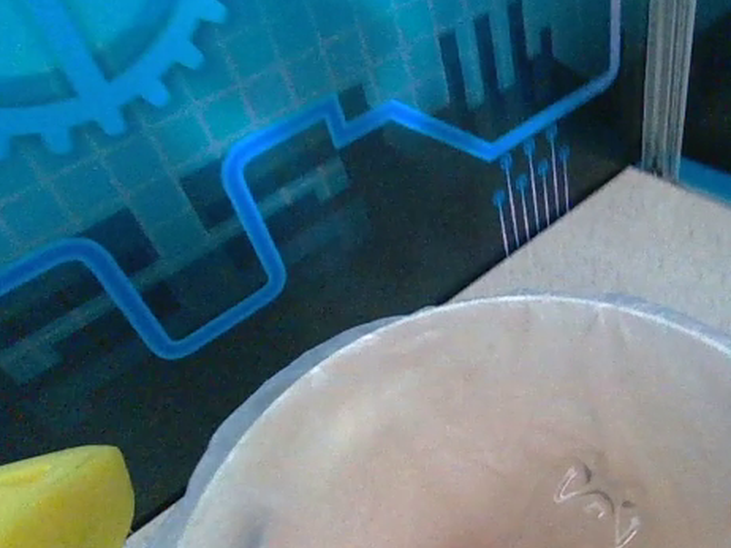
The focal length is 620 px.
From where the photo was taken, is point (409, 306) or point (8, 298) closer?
point (8, 298)

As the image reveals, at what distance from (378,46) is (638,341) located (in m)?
0.351

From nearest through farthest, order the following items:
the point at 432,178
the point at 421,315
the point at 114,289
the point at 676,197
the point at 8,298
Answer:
the point at 421,315 → the point at 8,298 → the point at 114,289 → the point at 432,178 → the point at 676,197

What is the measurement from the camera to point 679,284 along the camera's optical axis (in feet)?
2.119

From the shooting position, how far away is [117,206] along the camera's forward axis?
1.527 feet

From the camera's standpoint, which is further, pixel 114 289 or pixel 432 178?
pixel 432 178

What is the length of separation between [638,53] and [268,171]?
0.494m

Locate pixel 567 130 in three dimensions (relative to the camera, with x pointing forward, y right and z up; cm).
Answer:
(70.9, 24.0, 17.0)

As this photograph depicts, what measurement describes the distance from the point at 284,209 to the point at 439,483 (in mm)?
271

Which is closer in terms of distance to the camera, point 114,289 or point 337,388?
point 337,388

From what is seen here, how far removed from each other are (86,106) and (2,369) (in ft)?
0.669

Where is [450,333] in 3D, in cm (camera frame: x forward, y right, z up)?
(32.4, 4.5, -3.1)

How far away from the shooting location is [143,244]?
0.489m

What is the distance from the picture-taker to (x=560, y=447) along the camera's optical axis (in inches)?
13.80

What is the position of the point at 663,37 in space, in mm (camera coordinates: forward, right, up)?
(701, 359, 285)

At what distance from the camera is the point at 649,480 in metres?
0.303

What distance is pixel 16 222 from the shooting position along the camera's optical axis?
1.419 feet

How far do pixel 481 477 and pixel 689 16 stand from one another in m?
0.598

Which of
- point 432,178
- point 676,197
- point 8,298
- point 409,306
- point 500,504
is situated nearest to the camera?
point 500,504

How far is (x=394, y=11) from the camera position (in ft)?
1.685

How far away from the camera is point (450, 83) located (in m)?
0.581

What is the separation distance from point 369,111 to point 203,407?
0.313 meters

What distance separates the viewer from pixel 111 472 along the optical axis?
94 millimetres
